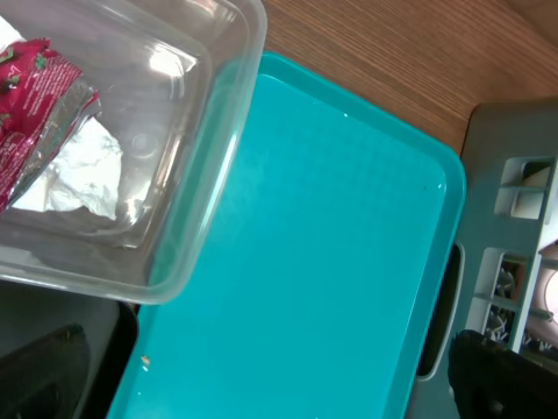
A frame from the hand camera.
Relative to point (x=21, y=313), point (x=535, y=186) is further back by 0.10 metres.
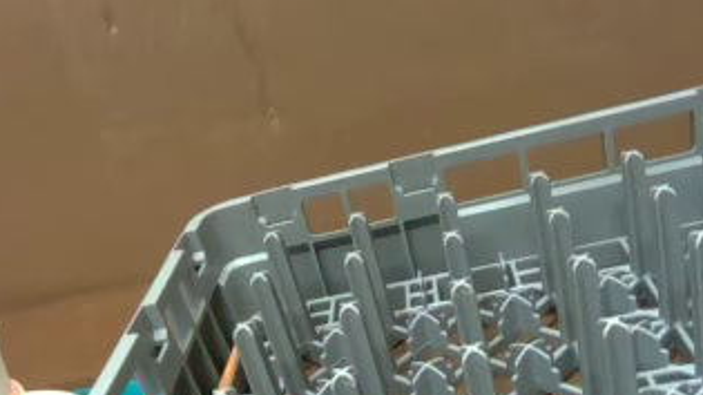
Relative to point (x=384, y=259), point (x=152, y=210) is further back by 0.14 metres.
